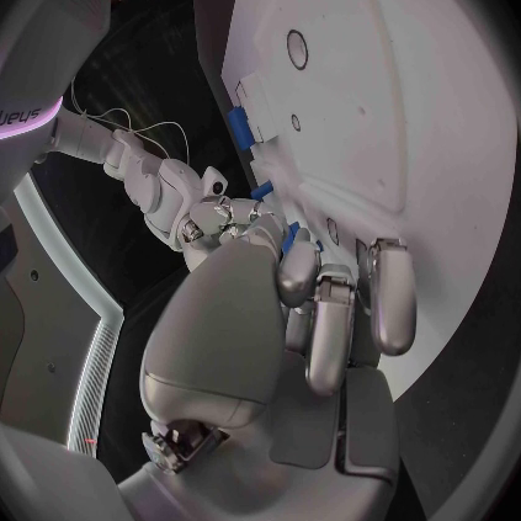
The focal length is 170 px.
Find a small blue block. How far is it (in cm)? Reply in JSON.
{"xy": [237, 118], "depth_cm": 23.8}
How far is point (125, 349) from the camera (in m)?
1.07
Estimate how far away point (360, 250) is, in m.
0.11
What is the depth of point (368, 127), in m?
0.06
